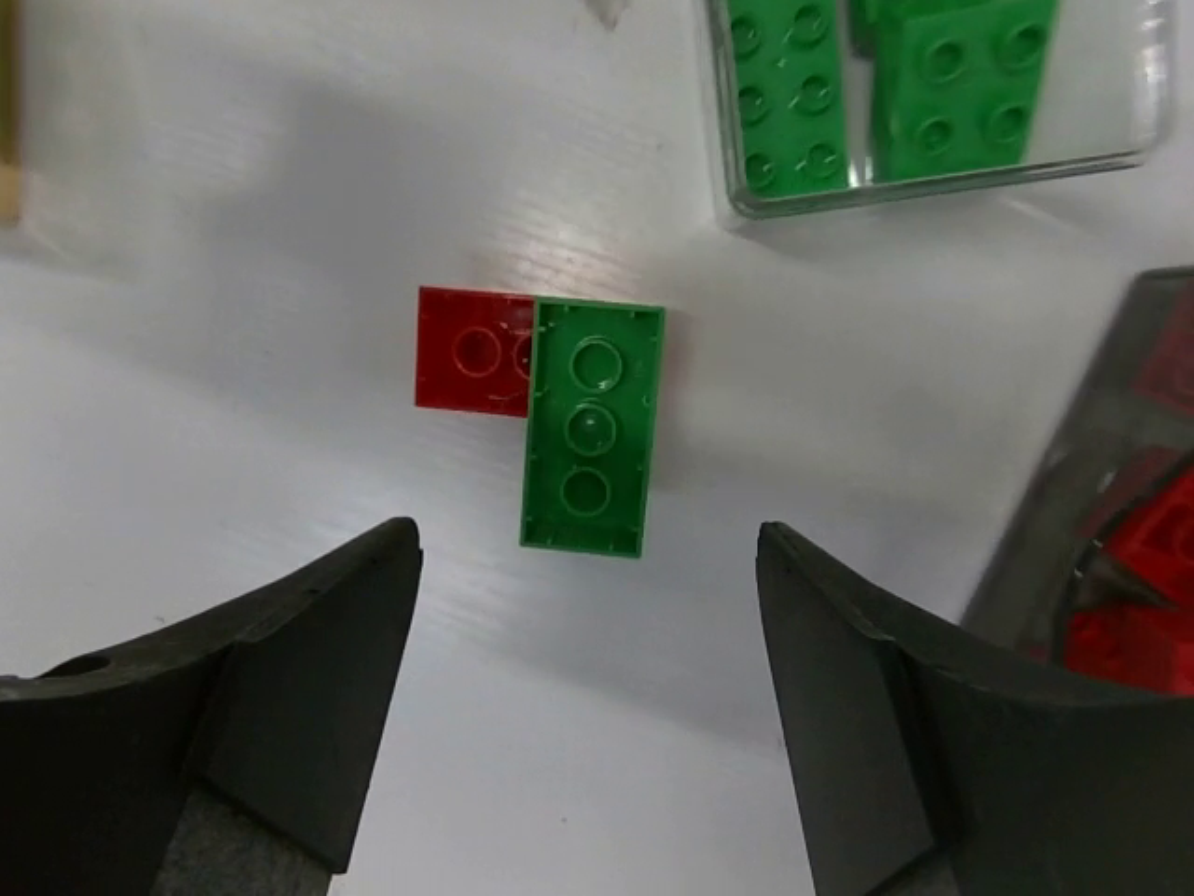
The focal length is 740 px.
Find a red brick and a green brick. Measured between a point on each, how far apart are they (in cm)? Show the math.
Red brick: at (467, 346), depth ~ 19.2 cm
Green brick: at (596, 428), depth ~ 18.5 cm
Offset across the image ~ 4.0 cm
Depth offset = 19.2 - 18.5 = 0.7 cm
Distance = sqrt(offset across the image**2 + depth offset**2) = sqrt(4.0**2 + 0.7**2) = 4.1 cm
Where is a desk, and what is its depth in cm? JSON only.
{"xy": [224, 411], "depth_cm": 22.0}
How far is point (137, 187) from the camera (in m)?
0.21
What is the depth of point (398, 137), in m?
0.20
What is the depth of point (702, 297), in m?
0.20
